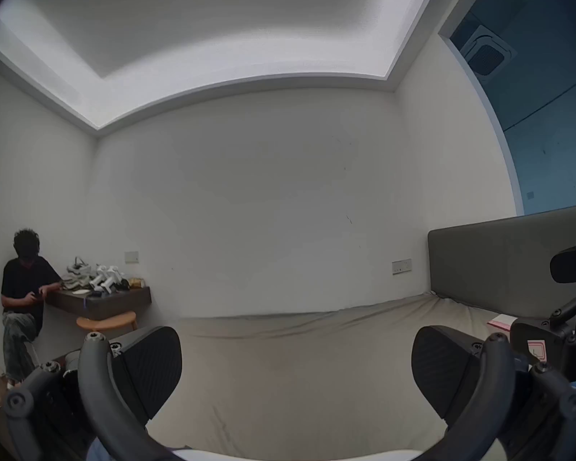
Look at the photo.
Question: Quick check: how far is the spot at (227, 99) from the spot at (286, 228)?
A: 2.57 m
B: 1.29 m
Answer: B: 1.29 m

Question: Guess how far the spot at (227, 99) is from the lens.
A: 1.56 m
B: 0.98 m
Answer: A: 1.56 m

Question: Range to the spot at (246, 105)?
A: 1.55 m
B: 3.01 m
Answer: A: 1.55 m

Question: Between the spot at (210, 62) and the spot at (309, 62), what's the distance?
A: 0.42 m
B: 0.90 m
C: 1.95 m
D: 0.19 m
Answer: B: 0.90 m

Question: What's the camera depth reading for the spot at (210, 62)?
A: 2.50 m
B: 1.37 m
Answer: B: 1.37 m

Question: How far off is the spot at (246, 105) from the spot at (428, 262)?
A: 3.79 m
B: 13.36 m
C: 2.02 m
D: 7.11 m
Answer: C: 2.02 m

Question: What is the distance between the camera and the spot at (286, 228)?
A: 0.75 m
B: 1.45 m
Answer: B: 1.45 m

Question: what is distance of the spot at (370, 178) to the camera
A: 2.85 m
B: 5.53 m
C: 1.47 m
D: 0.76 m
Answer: C: 1.47 m

